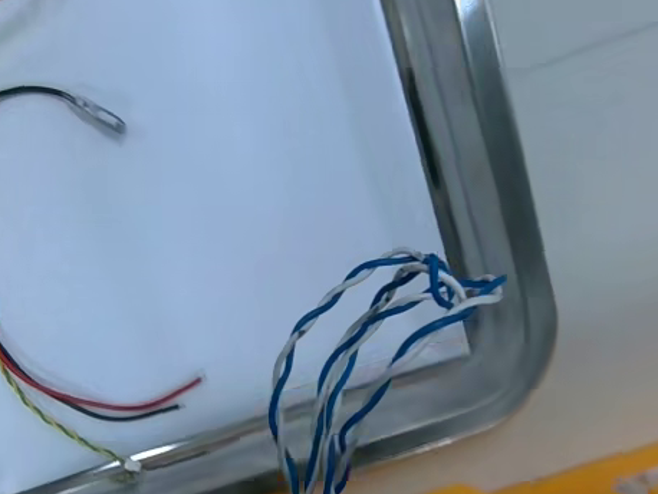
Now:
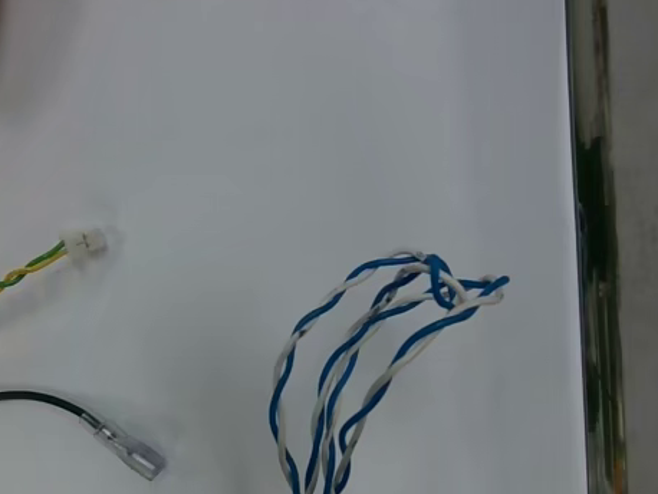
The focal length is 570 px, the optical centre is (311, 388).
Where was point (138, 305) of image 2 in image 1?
[91, 6]
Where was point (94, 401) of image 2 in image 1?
[71, 82]
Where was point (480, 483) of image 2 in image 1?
[337, 111]
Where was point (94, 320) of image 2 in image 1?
[64, 22]
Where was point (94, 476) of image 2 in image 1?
[77, 141]
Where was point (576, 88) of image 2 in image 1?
out of view
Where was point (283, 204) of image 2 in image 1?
out of view
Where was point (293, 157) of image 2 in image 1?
out of view
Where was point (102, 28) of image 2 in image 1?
out of view
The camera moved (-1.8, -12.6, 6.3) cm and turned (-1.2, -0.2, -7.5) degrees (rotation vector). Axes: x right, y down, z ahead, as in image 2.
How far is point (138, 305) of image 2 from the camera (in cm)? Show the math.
In image 1: (91, 6)
Lens distortion: too large to triangulate
Estimated depth ≈ 12.7 cm
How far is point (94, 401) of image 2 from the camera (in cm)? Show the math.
In image 1: (71, 82)
Lens distortion: small
Without the rotation = (71, 82) rotated by (1.2, 0.2, 7.5) degrees = (114, 38)
Disparity in y = 38 - 401 = -363 px
Pixels from centre = 38 - 388 = -350 px
Depth = (focal length × move down - pixels from centre × move ahead) / disparity = (570 × (-12.6) - (-350) × 6.3) / (-363) = (-7182 - (-2205)) / (-363) = -4977 / (-363) = 13.7 cm
